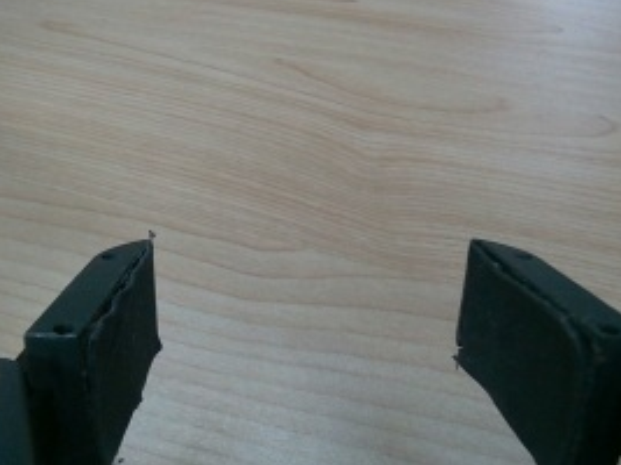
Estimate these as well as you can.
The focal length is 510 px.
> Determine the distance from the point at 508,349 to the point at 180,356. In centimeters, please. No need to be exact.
About 9 cm apart.
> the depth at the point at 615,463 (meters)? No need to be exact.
0.08 m or so.
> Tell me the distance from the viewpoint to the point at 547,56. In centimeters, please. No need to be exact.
24 cm from the camera.
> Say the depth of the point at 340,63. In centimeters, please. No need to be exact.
It's 23 cm away.
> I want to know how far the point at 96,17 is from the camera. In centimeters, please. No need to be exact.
That's 24 cm.
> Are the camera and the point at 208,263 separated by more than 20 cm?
No.
